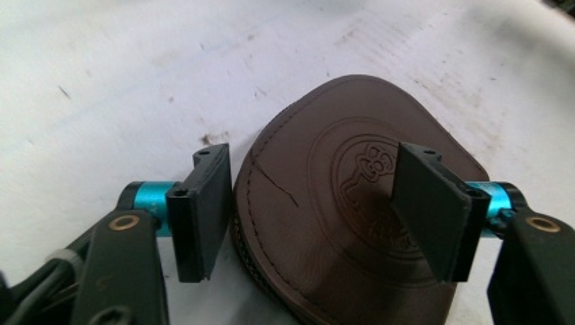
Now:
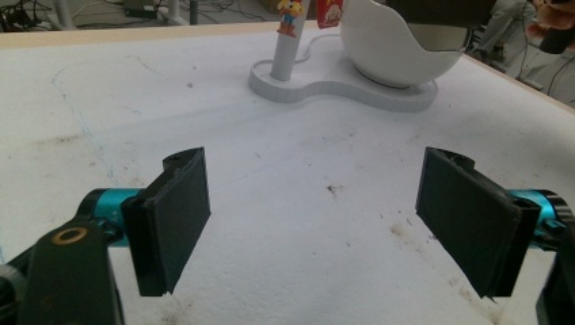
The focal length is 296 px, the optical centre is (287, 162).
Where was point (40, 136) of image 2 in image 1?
out of view
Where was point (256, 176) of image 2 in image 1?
[58, 137]
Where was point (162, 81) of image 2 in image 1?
out of view
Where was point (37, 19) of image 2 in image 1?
out of view
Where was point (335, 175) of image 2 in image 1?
[218, 113]
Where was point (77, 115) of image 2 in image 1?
out of view
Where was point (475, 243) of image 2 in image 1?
on the gripper
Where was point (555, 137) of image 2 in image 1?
[512, 24]
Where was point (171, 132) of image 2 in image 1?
out of view
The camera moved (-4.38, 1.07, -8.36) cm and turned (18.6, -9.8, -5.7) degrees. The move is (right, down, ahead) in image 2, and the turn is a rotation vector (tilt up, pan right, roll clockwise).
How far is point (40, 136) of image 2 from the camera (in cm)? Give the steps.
In image 1: out of view, so can't triangulate
Depth by eye ≈ 18.2 cm
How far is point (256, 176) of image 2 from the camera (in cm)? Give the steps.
In image 1: (58, 137)
Lens distortion: small
With the camera's turn undone = (58, 137) rotated by (-18.6, 9.8, 5.7) degrees = (126, 214)
Shift in x = 126 - 256 = -130 px
Pixels from centre = 126 - 287 = -161 px
Depth = (focal length × move right - pixels from centre × move ahead) / shift = (296 × (-4.38) - (-161) × (-8.36)) / (-130) = (-1296.48 - 1345.96) / (-130) = -2642.44 / (-130) = 20.3 cm
